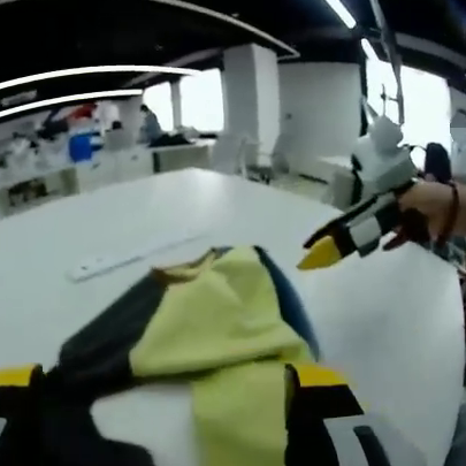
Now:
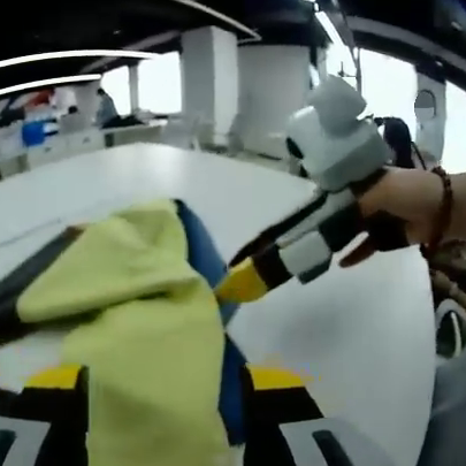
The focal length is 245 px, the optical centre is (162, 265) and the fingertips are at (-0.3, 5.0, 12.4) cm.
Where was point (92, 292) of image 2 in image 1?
[211, 353]
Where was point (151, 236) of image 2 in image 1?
[246, 291]
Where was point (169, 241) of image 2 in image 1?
[263, 297]
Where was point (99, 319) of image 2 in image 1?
[218, 378]
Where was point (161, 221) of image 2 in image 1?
[255, 276]
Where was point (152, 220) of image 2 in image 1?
[247, 275]
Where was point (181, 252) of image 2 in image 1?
[275, 309]
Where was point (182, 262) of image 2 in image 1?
[282, 323]
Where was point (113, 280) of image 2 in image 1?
[229, 340]
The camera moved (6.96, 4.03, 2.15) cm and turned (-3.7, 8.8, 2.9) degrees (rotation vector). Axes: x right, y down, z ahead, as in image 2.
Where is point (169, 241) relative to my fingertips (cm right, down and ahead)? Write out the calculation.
Same point in image 1: (263, 297)
Lens distortion: too large to triangulate
Depth by eye ≈ 27.6 cm
Right of the camera = (x − centre x) × depth / focal length = (169 − 162) × 27.6 / 245 = 0.8 cm
Down from the camera = (y − centre y) × depth / focal length = (241 − 265) × 27.6 / 245 = -2.7 cm
Offset = (right, down, depth) − fingertips = (0.8, -2.7, 27.6) − (-0.3, 5.0, 12.4) = (1.1, -7.7, 15.2) cm
Between the fingers? no
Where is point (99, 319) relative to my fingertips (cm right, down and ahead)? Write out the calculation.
Same point in image 1: (218, 378)
Lens distortion: too large to triangulate
Depth by eye ≈ 17.7 cm
Right of the camera ≈ -4.7 cm
Down from the camera ≈ 4.0 cm
Offset = (right, down, depth) − fingertips = (-4.7, 4.0, 17.7) − (-0.3, 5.0, 12.4) = (-4.4, -1.0, 5.3) cm
Between the fingers? no
